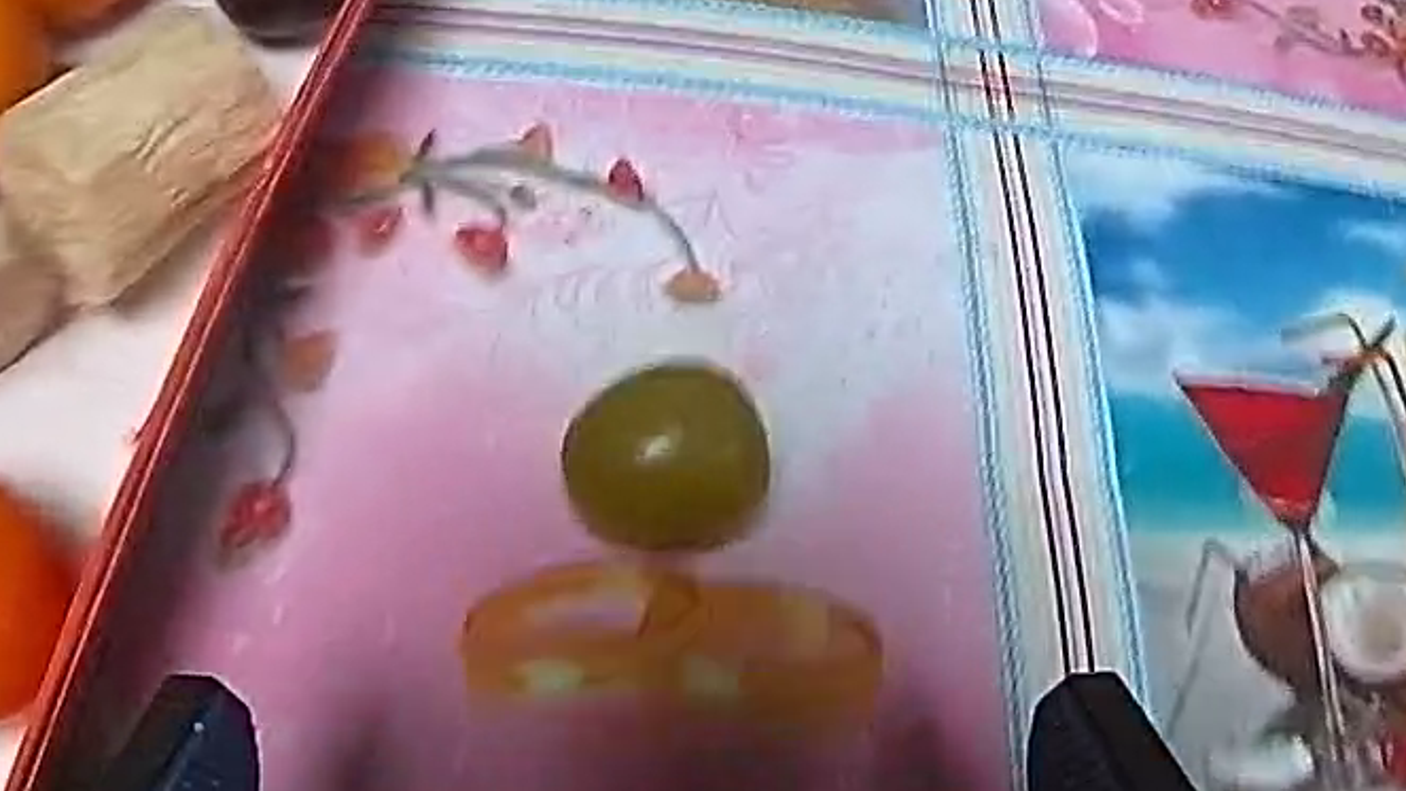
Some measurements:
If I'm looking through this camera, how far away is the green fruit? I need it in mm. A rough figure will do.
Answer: 161 mm
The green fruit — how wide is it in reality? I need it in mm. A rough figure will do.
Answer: 27 mm
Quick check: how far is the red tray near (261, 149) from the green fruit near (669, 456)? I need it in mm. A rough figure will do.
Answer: 71 mm
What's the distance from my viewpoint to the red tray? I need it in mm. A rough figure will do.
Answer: 175 mm
